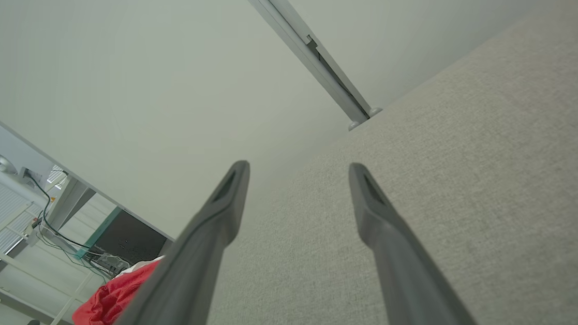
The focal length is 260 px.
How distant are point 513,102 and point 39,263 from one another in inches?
131.24

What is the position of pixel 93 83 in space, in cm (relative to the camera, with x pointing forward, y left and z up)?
(74.2, 57.4, 23.3)

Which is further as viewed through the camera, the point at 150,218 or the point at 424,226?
the point at 150,218

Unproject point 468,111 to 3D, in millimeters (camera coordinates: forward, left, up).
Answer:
(242, -183, 53)

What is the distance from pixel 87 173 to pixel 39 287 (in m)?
2.120

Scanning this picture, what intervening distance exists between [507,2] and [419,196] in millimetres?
564

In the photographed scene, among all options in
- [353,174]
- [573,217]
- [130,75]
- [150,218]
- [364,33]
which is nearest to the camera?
[353,174]

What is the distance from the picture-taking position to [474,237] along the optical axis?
6.40 inches

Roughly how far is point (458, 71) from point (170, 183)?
938 mm

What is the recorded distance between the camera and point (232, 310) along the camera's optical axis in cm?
29.8

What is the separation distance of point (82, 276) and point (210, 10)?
2989mm

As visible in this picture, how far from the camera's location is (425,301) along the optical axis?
0.176 ft

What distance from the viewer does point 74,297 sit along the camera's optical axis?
233.6cm

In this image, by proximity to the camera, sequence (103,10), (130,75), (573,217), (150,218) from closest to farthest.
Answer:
(573,217) → (103,10) → (130,75) → (150,218)

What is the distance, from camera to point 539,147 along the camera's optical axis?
0.168 metres

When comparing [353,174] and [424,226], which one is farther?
[424,226]

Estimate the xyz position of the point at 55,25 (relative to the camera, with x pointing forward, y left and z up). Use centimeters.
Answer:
(65.5, 62.2, 36.3)

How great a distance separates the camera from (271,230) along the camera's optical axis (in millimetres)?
357

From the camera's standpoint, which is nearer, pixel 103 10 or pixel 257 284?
pixel 257 284

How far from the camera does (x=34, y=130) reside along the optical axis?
88.5 centimetres

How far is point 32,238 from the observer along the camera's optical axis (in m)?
1.632

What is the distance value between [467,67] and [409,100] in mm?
81

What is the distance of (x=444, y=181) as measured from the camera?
0.678 feet
